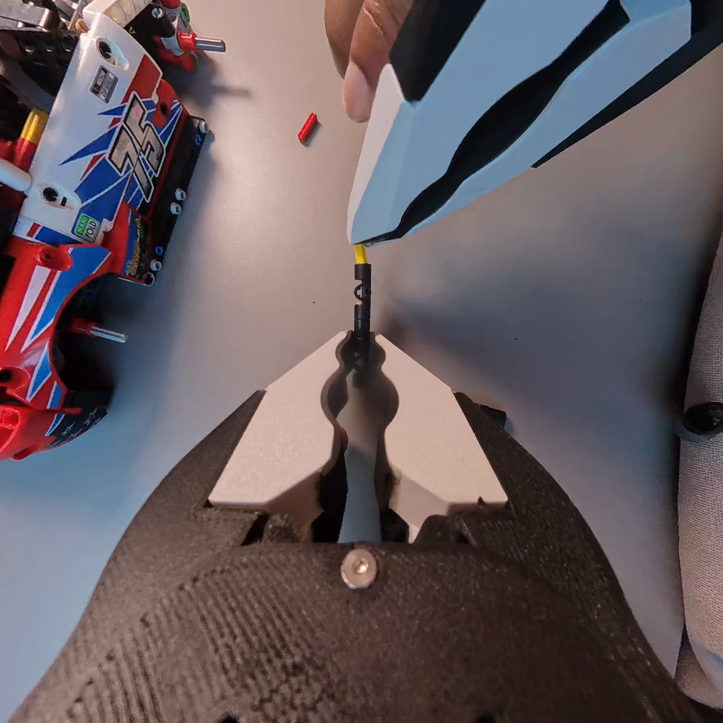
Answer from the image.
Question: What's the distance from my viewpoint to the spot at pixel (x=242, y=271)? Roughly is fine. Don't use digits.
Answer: Sixteen centimetres

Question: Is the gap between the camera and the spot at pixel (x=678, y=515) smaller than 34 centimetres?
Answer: Yes

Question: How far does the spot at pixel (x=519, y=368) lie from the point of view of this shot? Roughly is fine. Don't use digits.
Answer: Fifteen centimetres

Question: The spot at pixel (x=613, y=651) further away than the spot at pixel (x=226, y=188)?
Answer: No

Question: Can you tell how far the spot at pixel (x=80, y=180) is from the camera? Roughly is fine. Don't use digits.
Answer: Twelve centimetres

